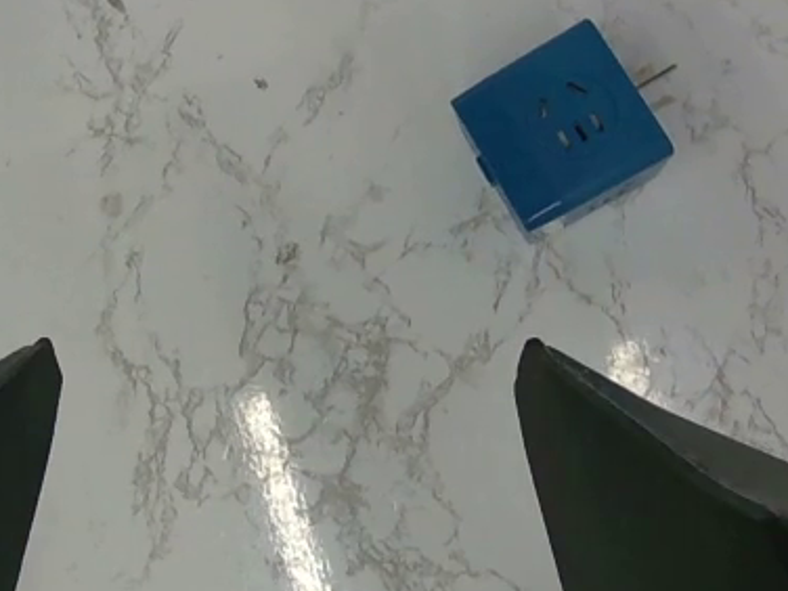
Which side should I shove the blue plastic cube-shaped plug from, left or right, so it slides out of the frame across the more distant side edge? Right.
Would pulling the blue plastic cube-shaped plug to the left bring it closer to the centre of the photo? Yes.
